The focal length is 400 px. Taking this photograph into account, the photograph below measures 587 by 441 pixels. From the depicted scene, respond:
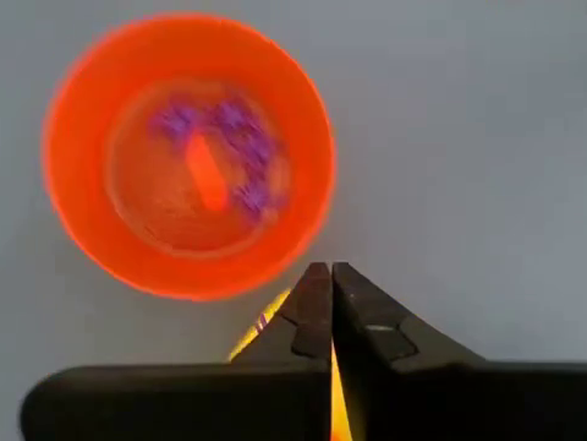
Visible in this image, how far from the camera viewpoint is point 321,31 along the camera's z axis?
220 millimetres

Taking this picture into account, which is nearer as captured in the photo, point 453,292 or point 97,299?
point 97,299

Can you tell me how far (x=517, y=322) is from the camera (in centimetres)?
24.7

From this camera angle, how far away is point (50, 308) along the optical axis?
19.0 cm

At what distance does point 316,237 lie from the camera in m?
0.219

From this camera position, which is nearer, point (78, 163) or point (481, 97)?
point (78, 163)

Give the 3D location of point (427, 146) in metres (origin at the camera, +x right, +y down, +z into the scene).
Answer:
(0.079, -0.043, 0.234)

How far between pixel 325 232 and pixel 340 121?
0.062 metres

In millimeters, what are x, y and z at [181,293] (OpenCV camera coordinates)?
(-45, 29, 158)

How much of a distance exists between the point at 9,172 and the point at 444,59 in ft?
0.797

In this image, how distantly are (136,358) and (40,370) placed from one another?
0.044 meters

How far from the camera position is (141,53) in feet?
0.561

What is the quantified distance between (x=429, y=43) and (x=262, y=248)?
0.156m

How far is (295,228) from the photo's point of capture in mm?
187

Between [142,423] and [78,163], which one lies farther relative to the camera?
[78,163]

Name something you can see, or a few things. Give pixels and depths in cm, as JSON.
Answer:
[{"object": "orange bowl", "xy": [186, 154], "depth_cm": 20.1}]

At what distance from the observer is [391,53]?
22.9 cm

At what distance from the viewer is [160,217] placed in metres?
0.199
